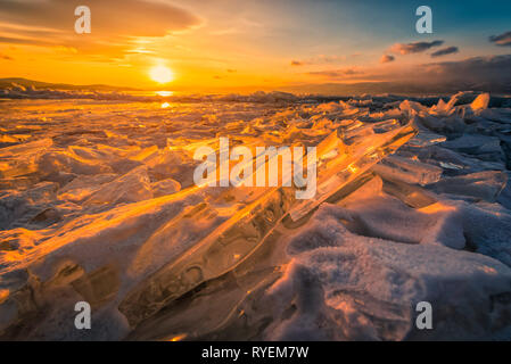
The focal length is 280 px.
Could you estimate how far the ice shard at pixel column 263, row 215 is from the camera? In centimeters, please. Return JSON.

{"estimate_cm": 78.0}

